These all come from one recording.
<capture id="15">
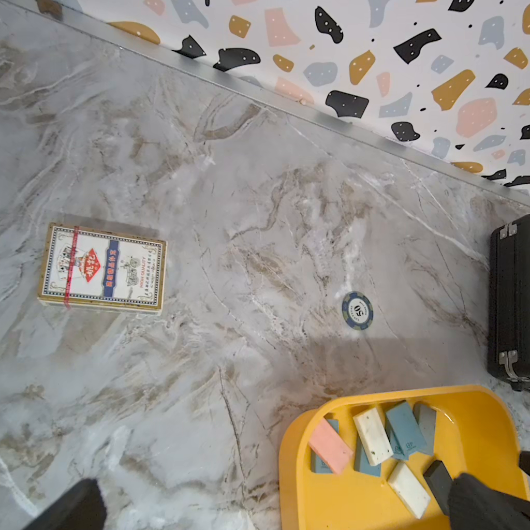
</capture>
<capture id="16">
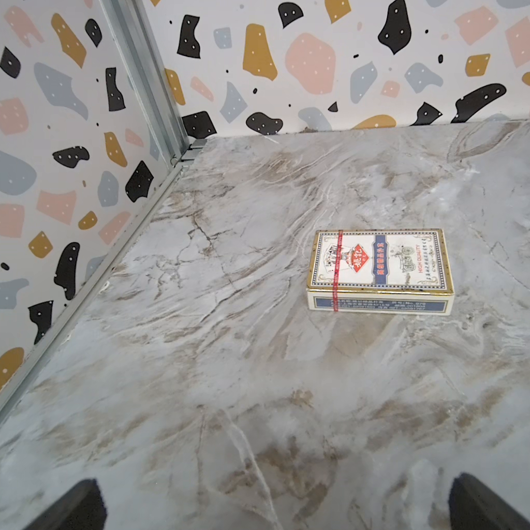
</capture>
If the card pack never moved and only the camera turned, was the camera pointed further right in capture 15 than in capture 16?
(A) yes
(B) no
A
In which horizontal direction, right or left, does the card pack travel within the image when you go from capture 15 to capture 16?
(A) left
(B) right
B
